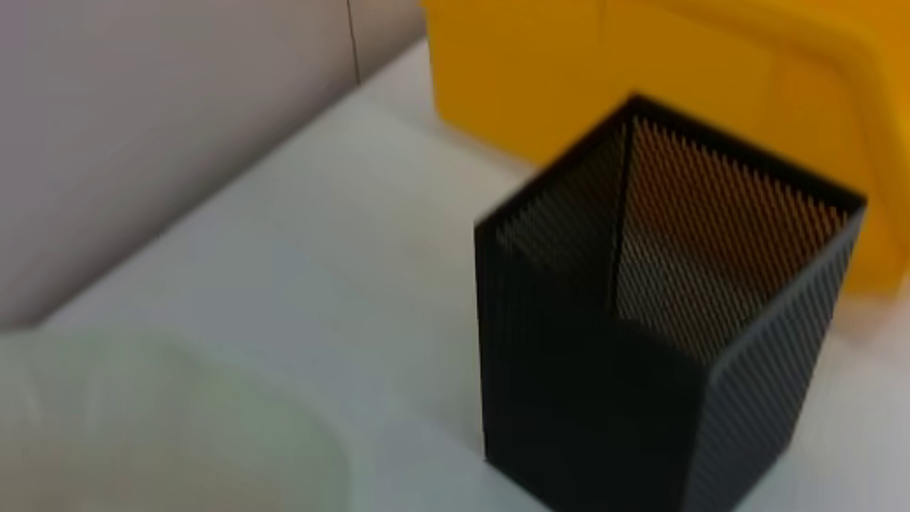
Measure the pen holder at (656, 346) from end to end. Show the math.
Actual size ≈ 12.6 cm
Endpoints: (552, 509), (724, 133)
Apparent size = √((724 − 552)² + (509 − 133)²) = 413 px
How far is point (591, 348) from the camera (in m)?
0.270
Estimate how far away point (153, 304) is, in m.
0.420
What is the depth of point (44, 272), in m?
0.428
